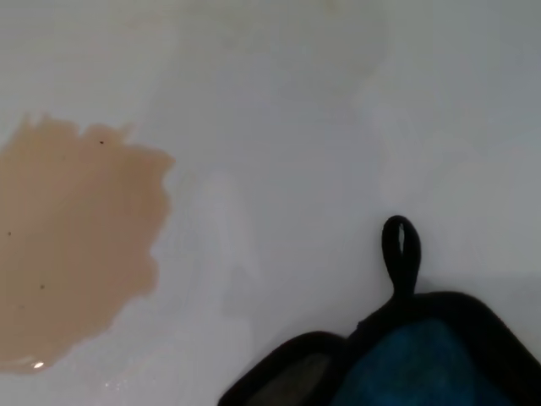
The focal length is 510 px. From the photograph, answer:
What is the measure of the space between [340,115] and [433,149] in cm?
4.6

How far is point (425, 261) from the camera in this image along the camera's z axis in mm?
227

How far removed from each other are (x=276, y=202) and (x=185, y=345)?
7.4 centimetres

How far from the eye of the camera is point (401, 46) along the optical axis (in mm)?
252

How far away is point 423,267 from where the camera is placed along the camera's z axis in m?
0.227

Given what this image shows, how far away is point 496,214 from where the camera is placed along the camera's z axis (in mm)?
233

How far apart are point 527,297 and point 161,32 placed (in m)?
0.207

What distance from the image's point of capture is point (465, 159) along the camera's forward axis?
0.782ft

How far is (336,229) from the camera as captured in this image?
0.230 m

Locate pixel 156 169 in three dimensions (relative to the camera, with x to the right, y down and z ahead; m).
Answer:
(-0.055, -0.016, 0.236)

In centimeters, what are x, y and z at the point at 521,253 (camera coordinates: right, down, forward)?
(10.9, 2.2, 22.9)

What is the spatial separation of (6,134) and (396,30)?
0.630 ft

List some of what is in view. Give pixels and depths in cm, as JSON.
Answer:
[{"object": "stain", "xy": [77, 236], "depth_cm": 23.1}]

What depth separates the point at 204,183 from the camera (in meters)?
0.235

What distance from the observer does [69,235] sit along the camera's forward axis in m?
0.231
